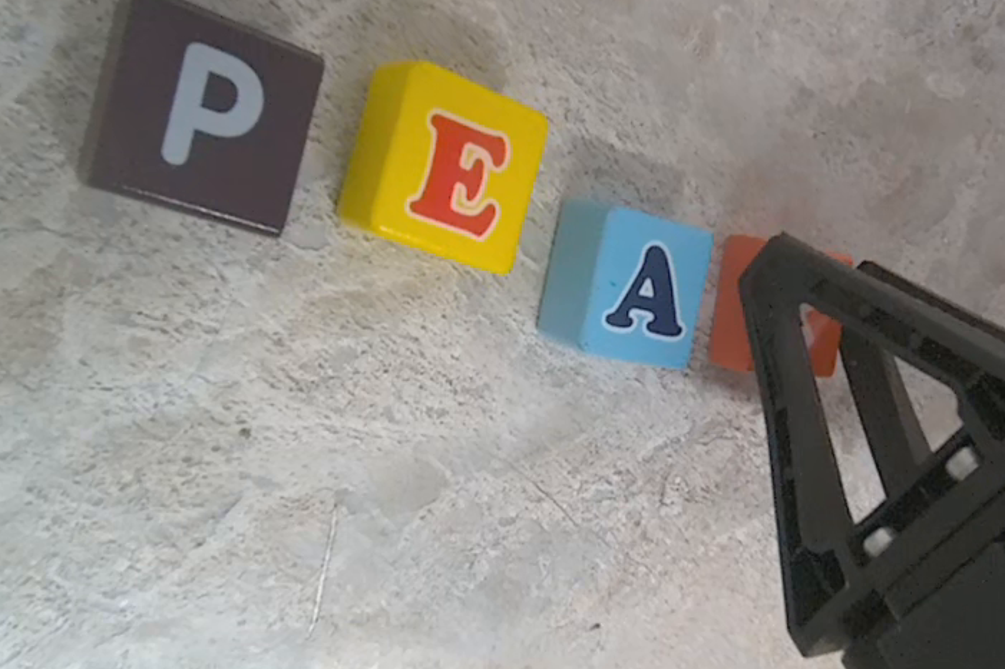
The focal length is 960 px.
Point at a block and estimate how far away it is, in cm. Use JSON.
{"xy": [436, 192], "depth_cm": 16.7}
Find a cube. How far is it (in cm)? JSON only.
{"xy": [628, 264], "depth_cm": 19.5}
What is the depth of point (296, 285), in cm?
17.3
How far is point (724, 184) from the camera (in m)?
0.226
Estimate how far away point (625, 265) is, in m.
0.195
